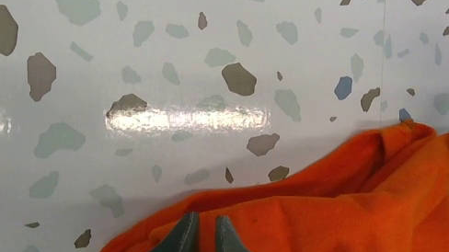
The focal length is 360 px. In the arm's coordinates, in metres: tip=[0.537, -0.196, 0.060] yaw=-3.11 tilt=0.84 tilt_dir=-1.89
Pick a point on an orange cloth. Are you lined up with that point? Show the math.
Orange cloth: at (359, 223)
Going straight down, the gripper lands at: (183, 205)
Offset right in the image ~ 0.068 m
Offset up in the image ~ -0.004 m
Image right, in the arm's axes = (cos(yaw), sin(yaw)) = (cos(-3.11), sin(-3.11)) = (-1.000, -0.032)
Image up, in the arm's axes = (-sin(yaw), cos(yaw)) = (0.032, -1.000)
Move = offset right * image right + offset up * image up = 0.068 * (-1.000, -0.032) + (-0.004) * (0.032, -1.000) = (-0.068, 0.002) m
New position = tip + move = (0.537, -0.196) + (-0.068, 0.002) = (0.469, -0.194) m
Length of the move = sqrt((-0.068)**2 + 0.002**2) = 0.068 m
Lined up (within 0.02 m)? 0.068 >= 0.02, so no
